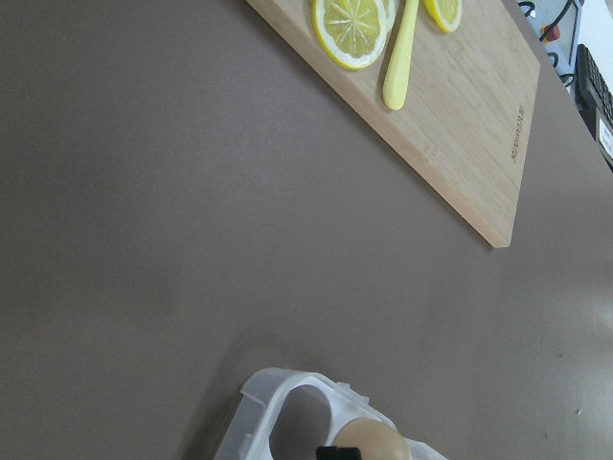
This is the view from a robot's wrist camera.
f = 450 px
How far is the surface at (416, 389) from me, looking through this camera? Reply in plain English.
From the lens, the surface at (416, 389) is about 34.2 centimetres away.
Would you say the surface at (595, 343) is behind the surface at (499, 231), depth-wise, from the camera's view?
Yes
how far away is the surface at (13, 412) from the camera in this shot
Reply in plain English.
The surface at (13, 412) sits 17.5 centimetres from the camera.
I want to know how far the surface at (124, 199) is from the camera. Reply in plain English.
The z-distance from the camera to the surface at (124, 199) is 21.1 centimetres.
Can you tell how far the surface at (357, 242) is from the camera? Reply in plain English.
In camera coordinates, the surface at (357, 242) has a depth of 31.3 centimetres.
